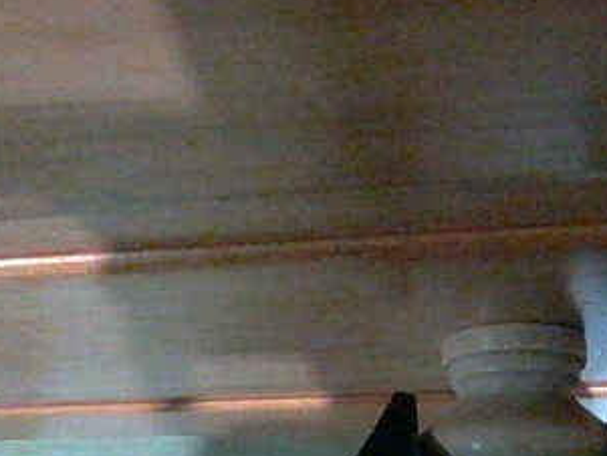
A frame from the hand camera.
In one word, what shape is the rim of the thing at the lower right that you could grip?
Round
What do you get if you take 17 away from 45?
28
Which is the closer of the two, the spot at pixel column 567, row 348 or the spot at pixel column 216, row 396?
spot at pixel column 567, row 348
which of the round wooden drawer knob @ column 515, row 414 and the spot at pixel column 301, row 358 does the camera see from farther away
spot at pixel column 301, row 358
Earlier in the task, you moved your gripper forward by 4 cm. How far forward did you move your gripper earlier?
4 cm
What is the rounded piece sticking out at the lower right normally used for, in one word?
Pulling
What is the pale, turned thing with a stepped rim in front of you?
A wooden knob
